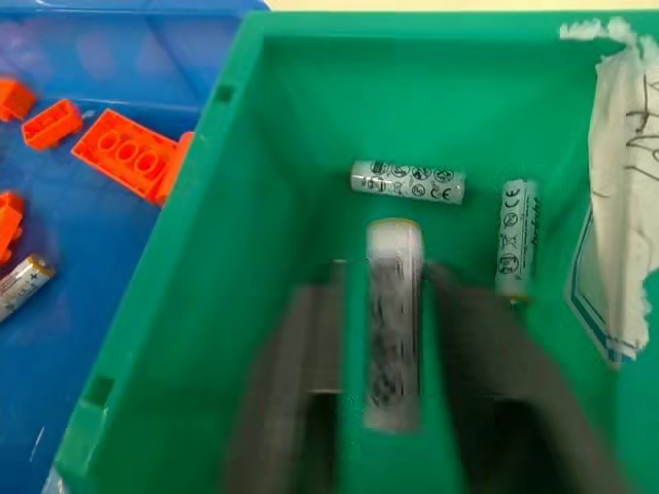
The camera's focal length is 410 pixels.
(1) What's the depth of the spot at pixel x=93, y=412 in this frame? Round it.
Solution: 4 inches from the camera.
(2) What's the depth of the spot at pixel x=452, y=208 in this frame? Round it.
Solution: 7 inches from the camera.
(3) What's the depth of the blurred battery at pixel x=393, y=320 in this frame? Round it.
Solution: 4 inches from the camera.
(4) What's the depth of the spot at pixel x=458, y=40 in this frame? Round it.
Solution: 4 inches from the camera.
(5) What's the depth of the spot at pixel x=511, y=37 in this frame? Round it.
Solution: 4 inches from the camera.
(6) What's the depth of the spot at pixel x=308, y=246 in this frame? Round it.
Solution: 7 inches from the camera.
